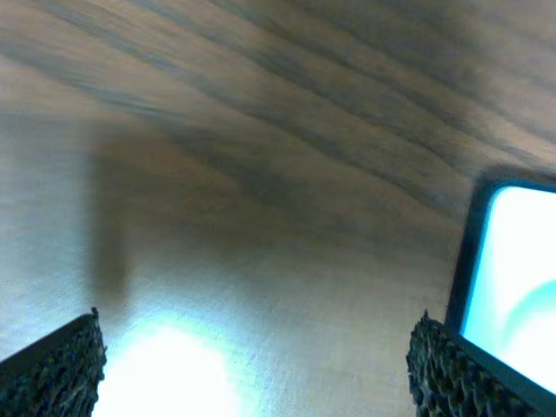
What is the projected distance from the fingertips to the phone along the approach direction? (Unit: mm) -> 34 mm
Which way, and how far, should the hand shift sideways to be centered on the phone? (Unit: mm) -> 100 mm right
